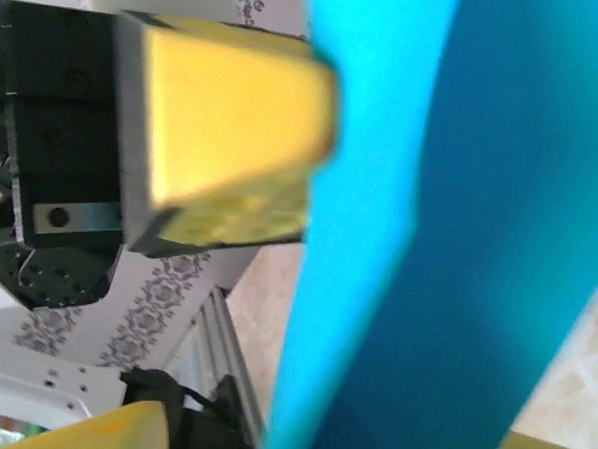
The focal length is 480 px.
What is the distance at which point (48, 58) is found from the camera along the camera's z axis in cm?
12.3

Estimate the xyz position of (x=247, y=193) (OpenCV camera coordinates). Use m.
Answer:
(-0.009, -0.006, 0.086)

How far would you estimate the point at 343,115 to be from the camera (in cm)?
7.4

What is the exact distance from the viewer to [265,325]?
0.586m

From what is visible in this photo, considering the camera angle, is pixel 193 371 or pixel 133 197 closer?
pixel 133 197

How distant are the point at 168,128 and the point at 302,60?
2.6 centimetres

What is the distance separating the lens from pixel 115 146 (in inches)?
5.38

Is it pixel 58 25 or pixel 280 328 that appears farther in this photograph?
pixel 280 328

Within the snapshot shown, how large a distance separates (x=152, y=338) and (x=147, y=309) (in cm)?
5.5

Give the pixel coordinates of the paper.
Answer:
(456, 254)

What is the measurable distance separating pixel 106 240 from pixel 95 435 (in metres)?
0.085

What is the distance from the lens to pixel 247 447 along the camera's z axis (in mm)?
483

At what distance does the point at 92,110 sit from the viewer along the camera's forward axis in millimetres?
132

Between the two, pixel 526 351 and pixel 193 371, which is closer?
pixel 526 351

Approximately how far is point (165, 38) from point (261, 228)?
0.048 metres

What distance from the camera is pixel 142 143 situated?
0.297ft

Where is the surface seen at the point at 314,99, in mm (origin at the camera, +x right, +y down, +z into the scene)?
(2, -20, 77)

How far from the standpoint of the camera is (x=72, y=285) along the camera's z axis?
0.236 meters
